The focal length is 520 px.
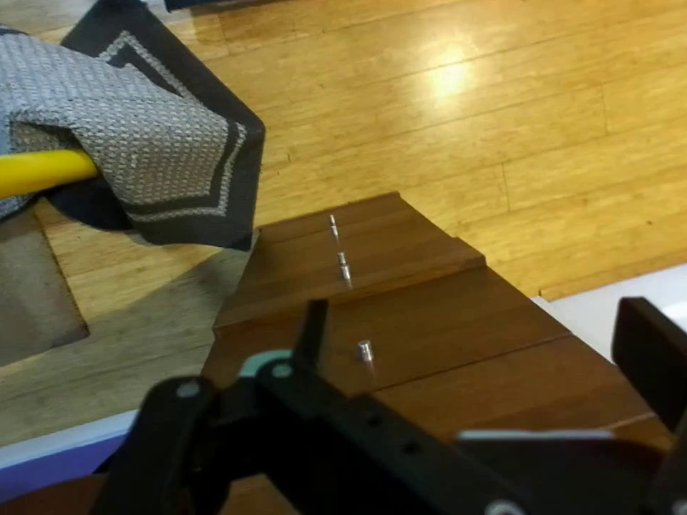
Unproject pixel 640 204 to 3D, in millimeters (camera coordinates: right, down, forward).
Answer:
(830, -150, 1426)

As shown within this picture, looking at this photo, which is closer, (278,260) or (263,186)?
(278,260)

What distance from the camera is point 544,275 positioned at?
1.464 meters

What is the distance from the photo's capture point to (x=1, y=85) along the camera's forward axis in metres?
1.058

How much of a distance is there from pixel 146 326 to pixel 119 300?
0.097 m

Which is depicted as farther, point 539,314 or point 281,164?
point 281,164

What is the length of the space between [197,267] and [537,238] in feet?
3.030

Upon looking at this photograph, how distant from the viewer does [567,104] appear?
1.335m

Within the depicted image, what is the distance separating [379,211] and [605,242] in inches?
29.05

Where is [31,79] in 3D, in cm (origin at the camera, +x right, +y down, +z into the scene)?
(-60.8, -34.8, 106.7)

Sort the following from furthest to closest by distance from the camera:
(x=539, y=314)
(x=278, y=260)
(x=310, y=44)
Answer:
(x=310, y=44)
(x=278, y=260)
(x=539, y=314)

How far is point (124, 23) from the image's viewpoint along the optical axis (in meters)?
1.227

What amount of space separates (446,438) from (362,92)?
108.7cm

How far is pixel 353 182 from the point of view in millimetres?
1362

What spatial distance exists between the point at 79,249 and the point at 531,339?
4.099ft

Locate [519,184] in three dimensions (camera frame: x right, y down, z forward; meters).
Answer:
(0.471, -0.197, 1.383)

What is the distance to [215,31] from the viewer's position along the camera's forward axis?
124.7 centimetres

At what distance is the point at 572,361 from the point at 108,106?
1.018m

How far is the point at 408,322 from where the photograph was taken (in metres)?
0.548

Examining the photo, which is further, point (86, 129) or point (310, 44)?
point (310, 44)

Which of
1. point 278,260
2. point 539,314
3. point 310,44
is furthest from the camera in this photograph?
point 310,44

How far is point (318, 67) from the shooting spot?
127.9 centimetres

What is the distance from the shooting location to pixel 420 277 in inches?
25.98
